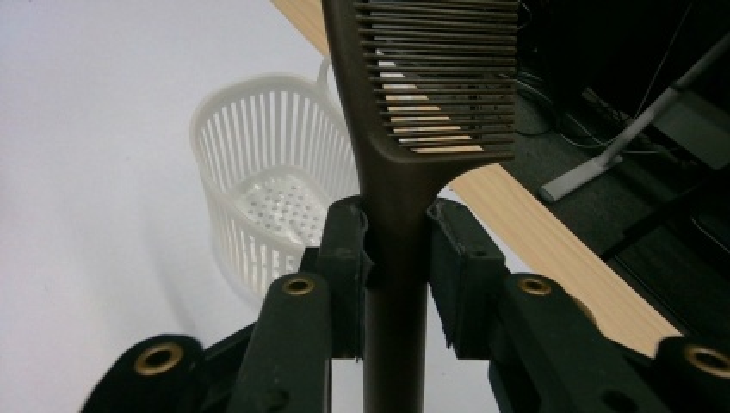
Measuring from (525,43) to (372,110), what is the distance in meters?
1.917

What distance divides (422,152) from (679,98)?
4.928 ft

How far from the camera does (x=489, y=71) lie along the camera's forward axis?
0.091 meters

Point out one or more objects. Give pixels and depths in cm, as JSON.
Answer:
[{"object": "dark comb", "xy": [431, 78], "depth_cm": 8.9}]

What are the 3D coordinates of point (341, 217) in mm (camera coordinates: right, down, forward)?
(-5, 3, 91)

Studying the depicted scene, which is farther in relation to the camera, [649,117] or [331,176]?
[649,117]

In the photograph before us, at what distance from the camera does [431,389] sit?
23.4 cm

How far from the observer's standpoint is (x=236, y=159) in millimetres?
266

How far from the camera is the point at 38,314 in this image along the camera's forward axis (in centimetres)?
21.7

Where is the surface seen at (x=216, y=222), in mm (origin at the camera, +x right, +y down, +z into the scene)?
(-90, 10, 226)

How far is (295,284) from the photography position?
0.233 ft

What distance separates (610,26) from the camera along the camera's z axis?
123.9 cm

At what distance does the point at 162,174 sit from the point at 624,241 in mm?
1039

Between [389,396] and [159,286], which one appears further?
[159,286]

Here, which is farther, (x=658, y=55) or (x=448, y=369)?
(x=658, y=55)

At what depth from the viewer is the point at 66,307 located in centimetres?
22.2

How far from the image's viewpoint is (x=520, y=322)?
6.1 cm

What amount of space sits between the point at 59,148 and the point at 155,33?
6.88 inches
